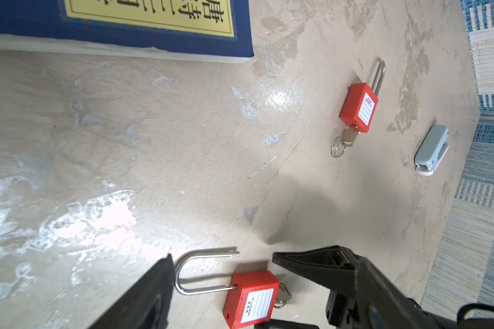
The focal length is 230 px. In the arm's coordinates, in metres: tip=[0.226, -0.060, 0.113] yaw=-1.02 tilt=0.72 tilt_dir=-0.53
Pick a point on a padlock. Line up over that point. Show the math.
Padlock: at (361, 101)
Spot straight below the gripper: (181, 198)
Gap right in the image: about 0.205 m
Gap up in the image: about 0.071 m
Image right, in the arm's axes = (cos(yaw), sin(yaw)) = (cos(-1.02), sin(-1.02)) = (0.523, -0.852)
Image up, in the arm's axes = (-sin(yaw), cos(yaw)) = (0.852, 0.523)
Move = gap right * image right + gap up * image up = 0.205 * (0.523, -0.852) + 0.071 * (0.852, 0.523) = (0.168, -0.138) m
Goal = tip + move = (0.226, -0.060) + (0.168, -0.138) = (0.394, -0.198) m
Length of the move = sqrt(0.168^2 + (-0.138)^2) = 0.217 m
Lined up before the move (within 0.02 m)? 0.217 >= 0.02, so no
